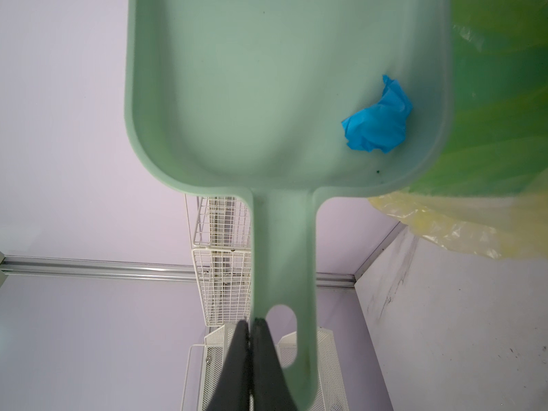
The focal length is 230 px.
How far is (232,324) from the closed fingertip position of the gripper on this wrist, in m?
0.39

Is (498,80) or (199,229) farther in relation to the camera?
(199,229)

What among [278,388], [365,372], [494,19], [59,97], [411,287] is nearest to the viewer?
[278,388]

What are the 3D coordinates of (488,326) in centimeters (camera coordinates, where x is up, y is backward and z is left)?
(-15.4, -34.3, -28.8)

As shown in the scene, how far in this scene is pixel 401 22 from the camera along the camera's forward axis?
12.7cm

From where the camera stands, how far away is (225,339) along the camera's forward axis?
42.0 centimetres

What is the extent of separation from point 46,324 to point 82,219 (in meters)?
0.27

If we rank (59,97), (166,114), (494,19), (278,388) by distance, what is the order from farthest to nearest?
(59,97), (494,19), (166,114), (278,388)

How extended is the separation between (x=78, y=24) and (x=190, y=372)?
59.9 cm

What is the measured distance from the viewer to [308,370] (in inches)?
3.48

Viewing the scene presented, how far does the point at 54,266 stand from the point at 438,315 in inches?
34.05

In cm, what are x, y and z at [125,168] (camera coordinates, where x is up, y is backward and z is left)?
(6.2, -38.7, 26.5)

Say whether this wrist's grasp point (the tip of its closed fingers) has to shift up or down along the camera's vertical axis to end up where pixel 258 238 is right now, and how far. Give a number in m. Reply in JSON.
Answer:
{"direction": "up", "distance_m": 0.038}

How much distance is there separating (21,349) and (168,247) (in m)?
0.37

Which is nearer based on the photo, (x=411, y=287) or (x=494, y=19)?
(x=494, y=19)

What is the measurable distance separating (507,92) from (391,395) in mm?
553

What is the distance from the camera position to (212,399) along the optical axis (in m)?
0.06

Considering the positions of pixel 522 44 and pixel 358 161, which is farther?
pixel 522 44

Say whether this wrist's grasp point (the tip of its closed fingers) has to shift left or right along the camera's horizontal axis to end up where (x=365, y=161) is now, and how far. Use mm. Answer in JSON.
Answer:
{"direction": "right", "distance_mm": 59}

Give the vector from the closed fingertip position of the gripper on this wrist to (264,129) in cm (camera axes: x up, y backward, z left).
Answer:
(9.1, -3.9, -0.3)

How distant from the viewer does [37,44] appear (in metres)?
0.25

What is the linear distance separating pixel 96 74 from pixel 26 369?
23.59 inches

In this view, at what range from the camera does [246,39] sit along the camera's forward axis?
0.430ft

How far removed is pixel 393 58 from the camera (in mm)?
129

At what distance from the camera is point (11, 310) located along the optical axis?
50.4cm

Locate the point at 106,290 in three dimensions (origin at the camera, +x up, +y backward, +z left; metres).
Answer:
(-0.210, -0.574, 0.444)

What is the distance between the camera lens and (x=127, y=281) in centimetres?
59.7
